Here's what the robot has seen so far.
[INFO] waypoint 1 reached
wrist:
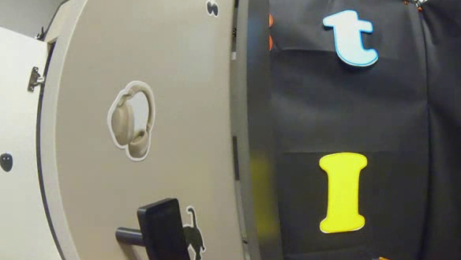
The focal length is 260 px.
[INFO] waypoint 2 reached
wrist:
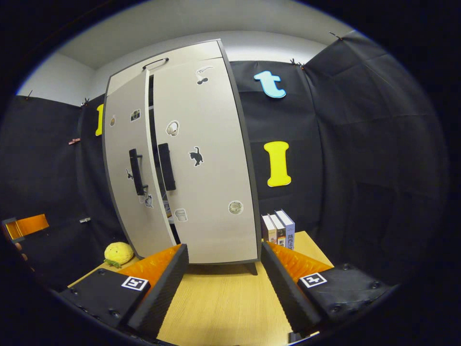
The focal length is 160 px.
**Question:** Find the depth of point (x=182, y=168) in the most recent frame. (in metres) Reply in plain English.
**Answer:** About 0.404 metres.

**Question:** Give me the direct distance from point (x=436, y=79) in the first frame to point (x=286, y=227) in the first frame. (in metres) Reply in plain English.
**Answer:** Approximately 0.793 metres.

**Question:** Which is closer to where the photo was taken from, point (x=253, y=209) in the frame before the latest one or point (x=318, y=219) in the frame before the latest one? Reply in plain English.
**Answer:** Point (x=253, y=209) in the frame before the latest one is closest.

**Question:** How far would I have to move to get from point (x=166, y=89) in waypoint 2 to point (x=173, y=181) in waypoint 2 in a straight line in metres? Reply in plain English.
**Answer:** I get 0.332 metres.

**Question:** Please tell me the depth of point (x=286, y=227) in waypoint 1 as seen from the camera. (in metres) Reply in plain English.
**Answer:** Estimated at 0.707 metres.

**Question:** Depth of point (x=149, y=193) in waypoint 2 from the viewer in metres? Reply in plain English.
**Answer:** Looks like 0.385 metres.

